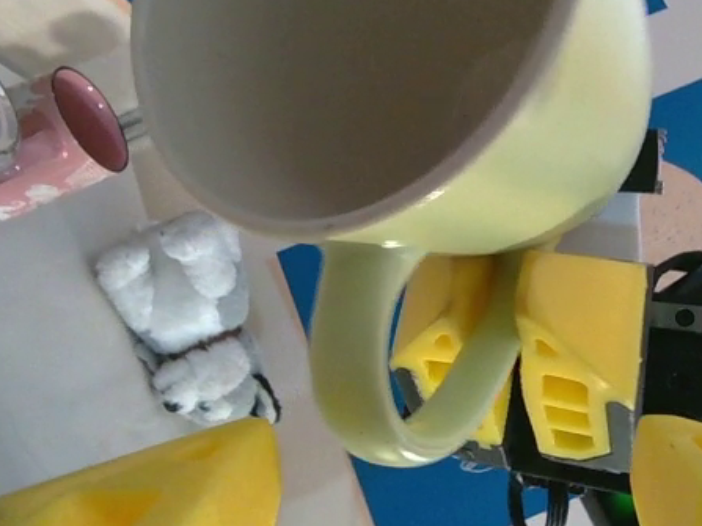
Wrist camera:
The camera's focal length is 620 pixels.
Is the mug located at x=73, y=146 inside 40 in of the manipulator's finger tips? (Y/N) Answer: Y
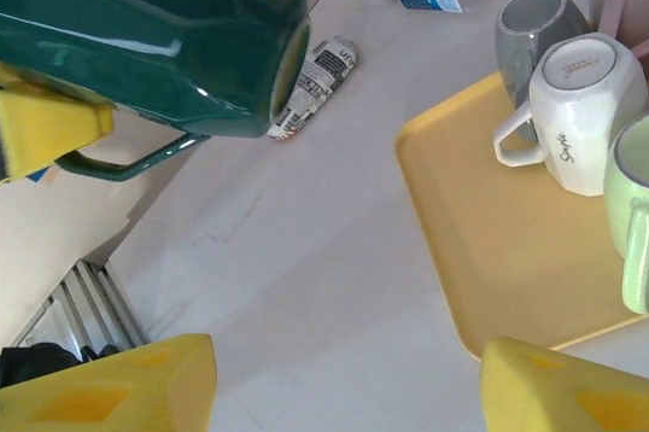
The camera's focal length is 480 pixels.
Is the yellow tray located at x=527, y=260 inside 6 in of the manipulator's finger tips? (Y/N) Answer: N
